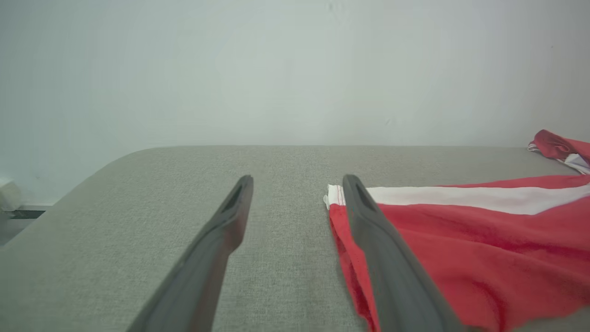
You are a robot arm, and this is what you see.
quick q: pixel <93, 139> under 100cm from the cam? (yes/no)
yes
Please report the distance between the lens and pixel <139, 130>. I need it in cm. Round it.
Approximately 58cm.
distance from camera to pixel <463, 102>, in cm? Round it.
Roughly 56cm.
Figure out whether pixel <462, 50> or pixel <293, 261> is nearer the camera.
Pixel <293, 261>, by the look of it.
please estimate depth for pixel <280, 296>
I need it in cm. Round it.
Somewhere near 18cm.
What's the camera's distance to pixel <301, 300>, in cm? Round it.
Looks like 18cm.
